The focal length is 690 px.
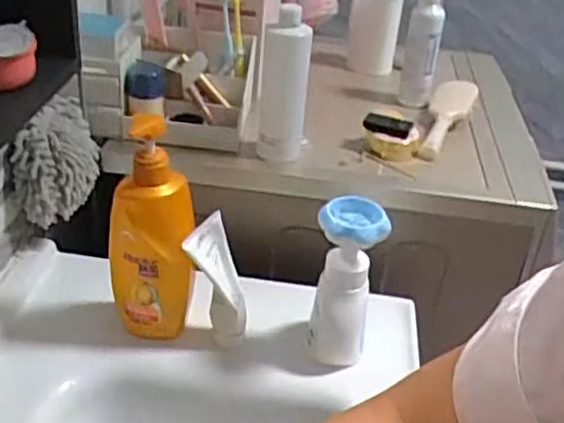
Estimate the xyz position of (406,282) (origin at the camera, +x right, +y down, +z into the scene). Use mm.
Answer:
(172, 99, 955)

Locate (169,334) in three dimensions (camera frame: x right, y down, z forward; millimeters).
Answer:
(-134, 146, 806)

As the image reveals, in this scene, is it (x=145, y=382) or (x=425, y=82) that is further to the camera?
(x=425, y=82)

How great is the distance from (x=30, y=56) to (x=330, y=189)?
0.43m

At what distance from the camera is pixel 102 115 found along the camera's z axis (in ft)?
3.02

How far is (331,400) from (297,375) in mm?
49

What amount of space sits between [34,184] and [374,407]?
0.60 metres

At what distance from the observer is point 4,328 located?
77.4cm

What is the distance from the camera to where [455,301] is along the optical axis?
3.127 feet

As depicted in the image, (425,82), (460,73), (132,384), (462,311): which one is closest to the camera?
(132,384)

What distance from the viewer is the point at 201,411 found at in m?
0.78

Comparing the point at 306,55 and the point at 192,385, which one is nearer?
the point at 192,385

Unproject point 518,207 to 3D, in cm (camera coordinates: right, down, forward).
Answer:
(30.5, -0.5, 89.5)

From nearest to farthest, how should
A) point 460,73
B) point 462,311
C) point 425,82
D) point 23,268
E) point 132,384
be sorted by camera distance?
point 132,384, point 23,268, point 462,311, point 425,82, point 460,73

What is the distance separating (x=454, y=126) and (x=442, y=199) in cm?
17.5

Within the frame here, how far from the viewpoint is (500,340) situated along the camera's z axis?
0.968 feet

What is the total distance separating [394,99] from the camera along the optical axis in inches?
45.91

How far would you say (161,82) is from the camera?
3.028 ft

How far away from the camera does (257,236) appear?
3.214ft

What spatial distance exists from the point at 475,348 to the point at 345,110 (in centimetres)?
80.7

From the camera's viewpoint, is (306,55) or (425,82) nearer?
(306,55)

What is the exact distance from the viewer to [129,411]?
2.492ft

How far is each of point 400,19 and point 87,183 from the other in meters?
0.67
